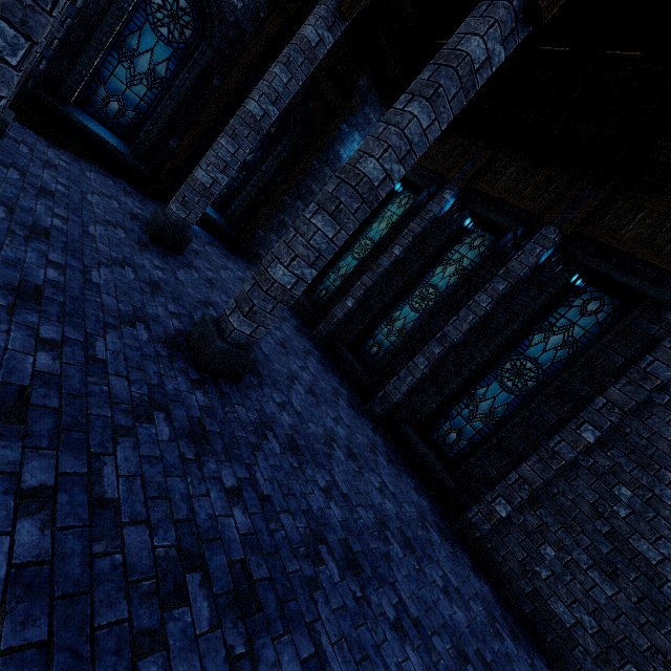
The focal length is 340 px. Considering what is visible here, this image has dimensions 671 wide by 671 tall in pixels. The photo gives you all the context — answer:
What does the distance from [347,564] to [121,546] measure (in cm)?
228

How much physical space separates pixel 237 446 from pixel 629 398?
6.16m

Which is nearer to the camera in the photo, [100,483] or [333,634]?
[100,483]

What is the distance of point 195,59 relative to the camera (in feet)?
27.2

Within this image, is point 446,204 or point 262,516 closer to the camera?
point 262,516

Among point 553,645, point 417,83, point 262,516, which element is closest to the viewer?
point 262,516

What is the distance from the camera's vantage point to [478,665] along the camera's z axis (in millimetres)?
3752

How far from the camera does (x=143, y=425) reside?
9.86 ft

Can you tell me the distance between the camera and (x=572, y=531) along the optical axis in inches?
212

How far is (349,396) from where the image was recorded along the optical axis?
8195 mm

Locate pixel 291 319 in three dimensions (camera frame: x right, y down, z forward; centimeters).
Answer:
(-132, -49, 1016)

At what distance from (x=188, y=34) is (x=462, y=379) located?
34.9ft

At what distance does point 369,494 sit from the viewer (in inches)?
198

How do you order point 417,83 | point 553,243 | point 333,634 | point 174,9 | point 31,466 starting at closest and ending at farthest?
point 31,466, point 333,634, point 417,83, point 553,243, point 174,9

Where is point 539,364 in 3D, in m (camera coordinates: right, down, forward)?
(4.16, 0.59, 6.84)

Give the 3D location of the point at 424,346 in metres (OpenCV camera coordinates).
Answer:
(2.16, 0.27, 8.16)

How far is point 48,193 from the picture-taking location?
5.19m

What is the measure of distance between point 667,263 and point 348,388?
6.67m

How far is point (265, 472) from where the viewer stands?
3.71 m

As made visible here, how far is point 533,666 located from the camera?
456 centimetres

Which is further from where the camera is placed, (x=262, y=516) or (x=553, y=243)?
(x=553, y=243)

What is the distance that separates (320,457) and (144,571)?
2.91 m

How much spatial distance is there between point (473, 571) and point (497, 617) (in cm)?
66
